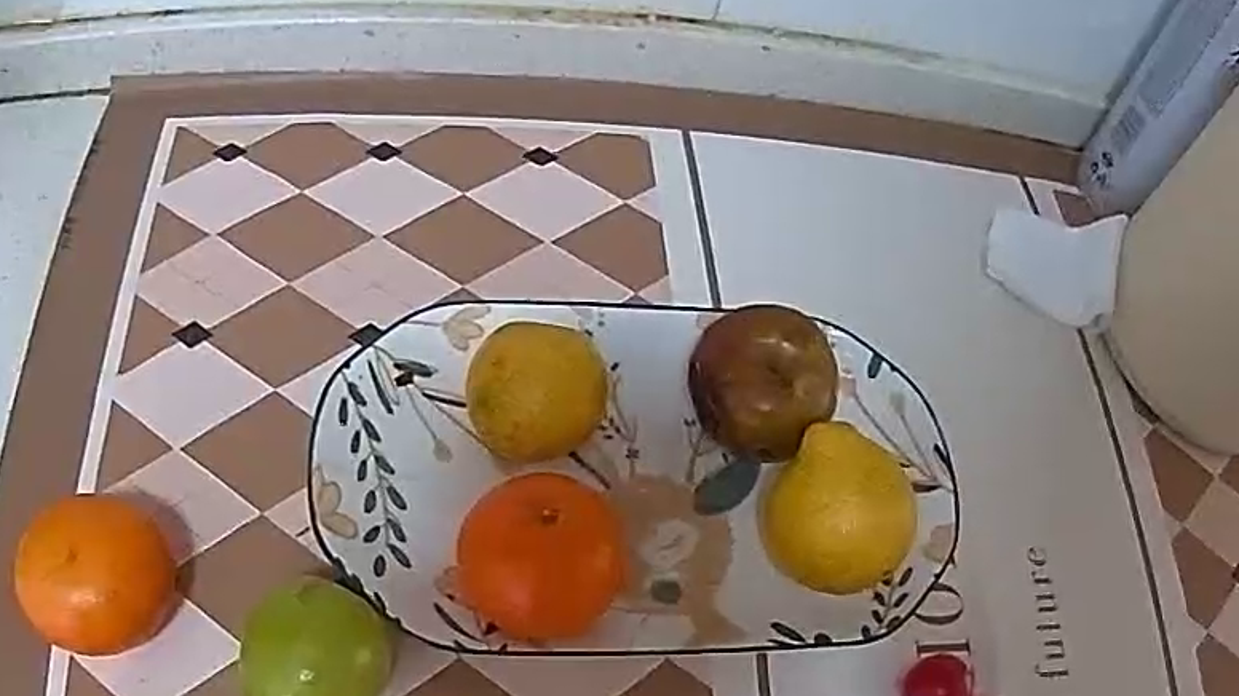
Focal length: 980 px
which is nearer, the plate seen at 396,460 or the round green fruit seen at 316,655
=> the round green fruit
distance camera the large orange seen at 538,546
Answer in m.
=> 0.344m
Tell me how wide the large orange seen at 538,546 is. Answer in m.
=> 0.061m
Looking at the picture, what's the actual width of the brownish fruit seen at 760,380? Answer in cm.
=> 6.1cm
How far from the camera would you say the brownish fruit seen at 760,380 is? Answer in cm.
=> 37.5cm
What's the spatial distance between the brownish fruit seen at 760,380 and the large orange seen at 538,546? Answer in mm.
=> 114mm
